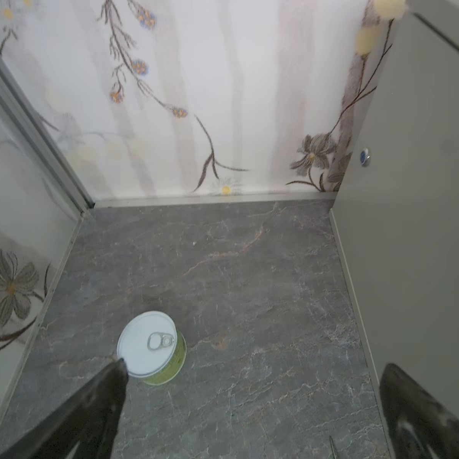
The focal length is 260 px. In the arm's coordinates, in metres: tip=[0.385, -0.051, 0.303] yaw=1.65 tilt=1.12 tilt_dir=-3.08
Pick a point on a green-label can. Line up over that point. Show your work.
Green-label can: pixel (152, 349)
Going straight down, the gripper lands at: (240, 419)
Gap right in the picture ≈ -0.113 m
Gap up in the picture ≈ 0.068 m
Picture right, in the arm's axes = (cos(yaw), sin(yaw)) = (cos(1.65), sin(1.65)) = (-0.079, 0.997)
Picture up, in the arm's axes = (-sin(yaw), cos(yaw)) = (-0.997, -0.079)
Move = gap right × picture right + gap up × picture up = -0.113 × (-0.079, 0.997) + 0.068 × (-0.997, -0.079) = (-0.059, -0.118) m
New position = tip + move = (0.385, -0.051) + (-0.059, -0.118) = (0.326, -0.169) m
Length of the move = √((-0.059)² + (-0.118)²) = 0.132 m
Lined up already (within 0.02 m)? 0.132 ≥ 0.02, so no
